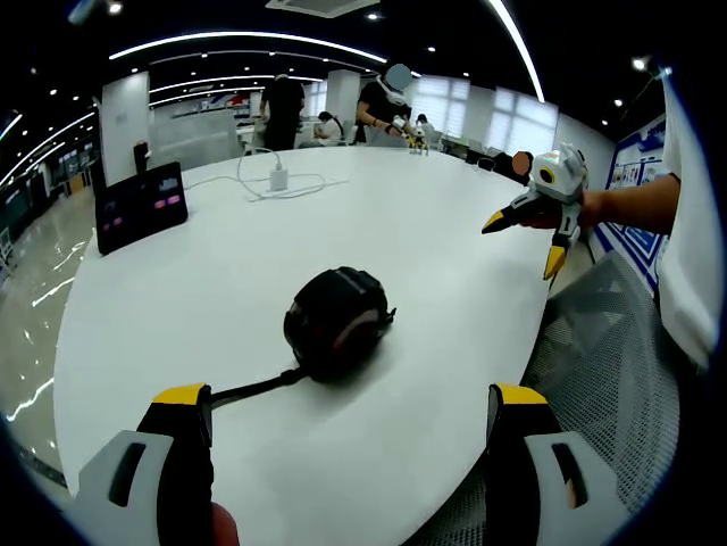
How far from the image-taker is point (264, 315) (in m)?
0.249

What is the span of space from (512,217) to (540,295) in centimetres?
14.4

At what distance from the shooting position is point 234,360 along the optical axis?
0.654 ft

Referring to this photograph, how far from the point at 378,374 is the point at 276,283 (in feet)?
0.553

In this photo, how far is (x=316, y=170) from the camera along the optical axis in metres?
0.764

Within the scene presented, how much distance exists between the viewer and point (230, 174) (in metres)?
0.689

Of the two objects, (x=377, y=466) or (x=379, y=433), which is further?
(x=379, y=433)

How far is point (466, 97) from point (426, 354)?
624.7cm

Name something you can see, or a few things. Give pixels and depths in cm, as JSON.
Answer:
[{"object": "tape measure", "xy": [337, 322], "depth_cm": 15.7}]

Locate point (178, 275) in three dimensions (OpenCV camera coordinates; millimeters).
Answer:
(-257, -1, 278)

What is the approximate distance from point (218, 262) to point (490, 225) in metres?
0.423

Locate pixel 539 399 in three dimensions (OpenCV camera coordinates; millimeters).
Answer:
(77, 52, 70)

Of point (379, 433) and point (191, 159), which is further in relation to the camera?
point (191, 159)

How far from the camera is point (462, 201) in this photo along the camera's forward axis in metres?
0.672

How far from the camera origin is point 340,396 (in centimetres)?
18.7

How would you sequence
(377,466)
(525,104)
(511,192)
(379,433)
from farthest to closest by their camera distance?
(525,104)
(511,192)
(379,433)
(377,466)

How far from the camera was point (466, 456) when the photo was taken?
14.7 cm

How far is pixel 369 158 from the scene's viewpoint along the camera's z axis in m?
1.052
